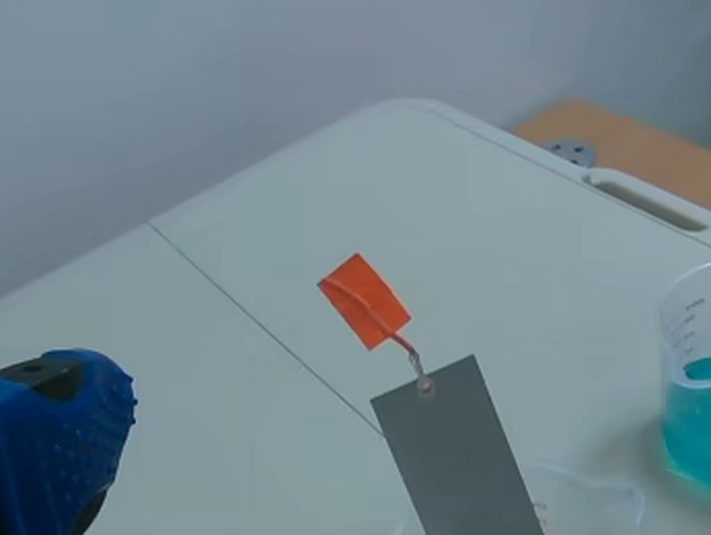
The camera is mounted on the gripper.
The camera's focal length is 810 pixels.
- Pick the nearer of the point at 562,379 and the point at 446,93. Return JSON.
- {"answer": "point at 562,379"}
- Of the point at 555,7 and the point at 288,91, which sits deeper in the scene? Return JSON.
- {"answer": "point at 555,7"}
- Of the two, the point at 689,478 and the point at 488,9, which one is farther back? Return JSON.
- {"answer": "point at 488,9"}
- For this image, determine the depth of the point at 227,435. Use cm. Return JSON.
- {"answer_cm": 47.5}
